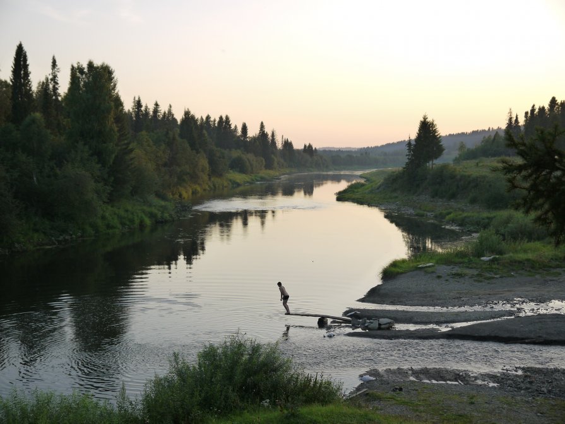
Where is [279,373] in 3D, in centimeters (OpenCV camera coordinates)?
(-8, 490, 1506)

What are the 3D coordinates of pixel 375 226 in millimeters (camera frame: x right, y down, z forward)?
(11942, 1828, 63812)

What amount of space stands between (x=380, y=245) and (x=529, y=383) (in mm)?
33446

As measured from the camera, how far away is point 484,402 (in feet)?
48.9

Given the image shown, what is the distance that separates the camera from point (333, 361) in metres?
20.3

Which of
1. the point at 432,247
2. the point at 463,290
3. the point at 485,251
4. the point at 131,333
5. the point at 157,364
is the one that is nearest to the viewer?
the point at 157,364

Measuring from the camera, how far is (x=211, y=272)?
3775 centimetres

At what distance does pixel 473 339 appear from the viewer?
22.0 metres

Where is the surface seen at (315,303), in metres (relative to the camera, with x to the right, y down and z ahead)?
(2.04, 5.56, 30.20)

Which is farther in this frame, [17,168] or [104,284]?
[17,168]

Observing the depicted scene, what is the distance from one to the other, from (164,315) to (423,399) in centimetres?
1599

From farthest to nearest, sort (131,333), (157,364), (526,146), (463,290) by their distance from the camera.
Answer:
(463,290) > (131,333) > (157,364) > (526,146)

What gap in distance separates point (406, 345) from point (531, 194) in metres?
8.70

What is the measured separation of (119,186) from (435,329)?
49.5 meters

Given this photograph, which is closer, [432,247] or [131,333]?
[131,333]

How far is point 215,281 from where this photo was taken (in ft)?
115

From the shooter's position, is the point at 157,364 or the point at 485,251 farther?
the point at 485,251

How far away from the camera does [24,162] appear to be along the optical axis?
4919cm

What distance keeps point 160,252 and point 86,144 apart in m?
22.1

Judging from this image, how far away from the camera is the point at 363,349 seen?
21562mm

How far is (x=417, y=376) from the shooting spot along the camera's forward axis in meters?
18.0

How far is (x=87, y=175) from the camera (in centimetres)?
5184

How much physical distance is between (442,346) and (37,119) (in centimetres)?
4983
